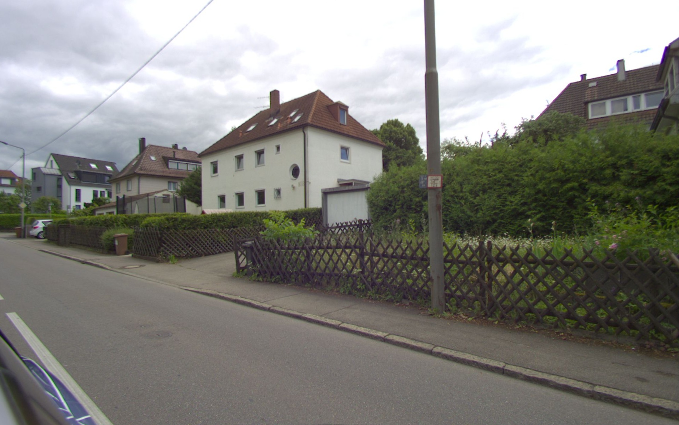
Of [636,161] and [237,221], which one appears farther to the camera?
[237,221]

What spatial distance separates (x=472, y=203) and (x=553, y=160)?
2.04 metres

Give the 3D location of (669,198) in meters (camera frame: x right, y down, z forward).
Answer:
(6.31, -0.23, 6.64)

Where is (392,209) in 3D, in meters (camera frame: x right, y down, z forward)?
(1.79, -0.07, 10.89)

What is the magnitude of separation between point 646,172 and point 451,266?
16.3 ft

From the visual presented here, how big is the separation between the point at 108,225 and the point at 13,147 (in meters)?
23.2

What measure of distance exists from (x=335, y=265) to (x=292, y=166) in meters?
16.4

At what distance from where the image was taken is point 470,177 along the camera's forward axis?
9496 millimetres

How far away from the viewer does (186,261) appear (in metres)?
12.8

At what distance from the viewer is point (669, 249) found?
4619 millimetres

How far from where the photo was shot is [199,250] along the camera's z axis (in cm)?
1367

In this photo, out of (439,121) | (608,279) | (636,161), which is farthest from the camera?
(636,161)

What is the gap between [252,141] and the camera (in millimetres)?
25501

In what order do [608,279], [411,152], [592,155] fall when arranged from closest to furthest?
[608,279], [592,155], [411,152]

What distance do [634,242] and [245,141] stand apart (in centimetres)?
2463

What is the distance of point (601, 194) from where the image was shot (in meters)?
7.50

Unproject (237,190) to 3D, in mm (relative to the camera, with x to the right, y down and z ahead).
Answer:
(-7429, -1542, 27125)

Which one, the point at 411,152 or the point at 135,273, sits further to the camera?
the point at 411,152

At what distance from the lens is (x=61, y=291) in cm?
774

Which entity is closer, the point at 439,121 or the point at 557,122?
the point at 439,121

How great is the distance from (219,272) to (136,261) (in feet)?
15.7

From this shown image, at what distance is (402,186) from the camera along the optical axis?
423 inches

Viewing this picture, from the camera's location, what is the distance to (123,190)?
1700 inches
